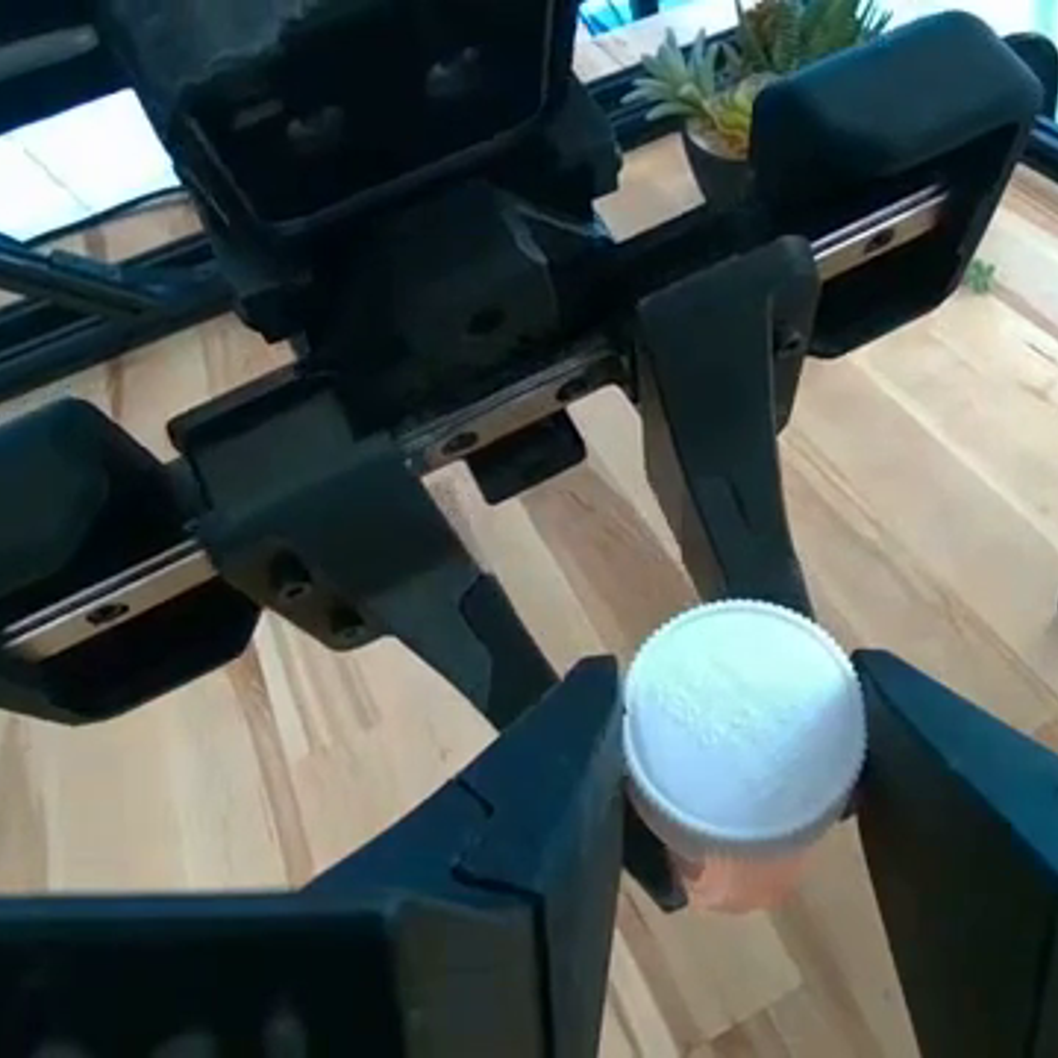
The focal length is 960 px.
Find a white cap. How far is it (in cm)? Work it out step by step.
Location: (742, 695)
Edge pixels: (745, 601), (745, 853)
Apparent size = 853 - 601 = 252 px
Physical size: about 2.6 cm
Depth = focal length * physical size / apparent size = 960 * 2.6 / 252 = 9.9 cm
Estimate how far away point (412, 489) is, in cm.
14.3
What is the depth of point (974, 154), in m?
0.17
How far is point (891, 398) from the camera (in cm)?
46.0
